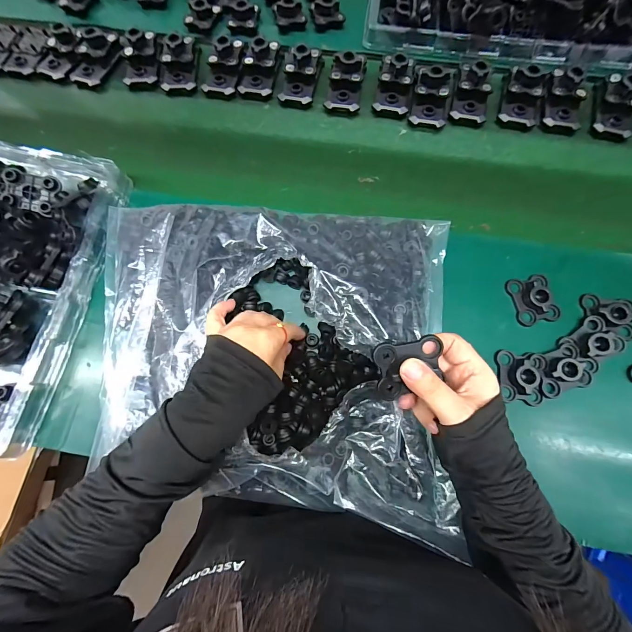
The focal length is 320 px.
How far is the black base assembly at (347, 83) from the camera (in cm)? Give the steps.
Opposite edges: (349, 51), (340, 113)
True size ≈ 9.5 cm
Size in the image = √((349 - 340)² + (113 - 51)²) = 63 px
Distance = focal length · true size / size in the image = 320 · 9.5 / 63 = 48.3 cm
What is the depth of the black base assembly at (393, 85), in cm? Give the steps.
Opposite edges: (401, 53), (387, 117)
True size ≈ 9.8 cm
Size in the image = √((401 - 387)² + (117 - 53)²) = 66 px
Distance = focal length · true size / size in the image = 320 · 9.8 / 66 = 47.5 cm
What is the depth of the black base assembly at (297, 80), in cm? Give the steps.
Opposite edges: (306, 45), (294, 107)
True size ≈ 9.6 cm
Size in the image = √((306 - 294)² + (107 - 45)²) = 63 px
Distance = focal length · true size / size in the image = 320 · 9.6 / 63 = 48.8 cm
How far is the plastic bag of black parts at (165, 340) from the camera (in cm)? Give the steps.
Opposite edges: (90, 465), (441, 465)
True size ≈ 39.1 cm
Size in the image = 441 - 90 = 351 px
Distance = focal length · true size / size in the image = 320 · 39.1 / 351 = 35.6 cm
